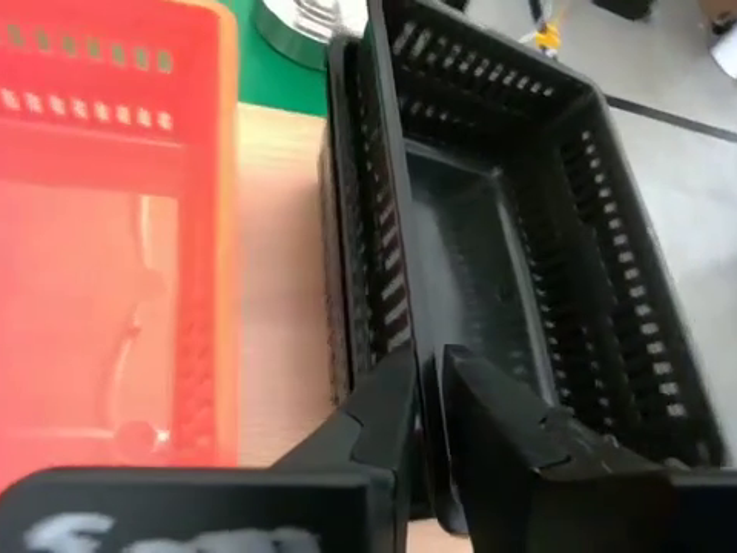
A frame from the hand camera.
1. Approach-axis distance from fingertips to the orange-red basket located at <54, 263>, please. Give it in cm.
6.4cm
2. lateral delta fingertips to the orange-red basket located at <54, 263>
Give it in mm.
121mm left
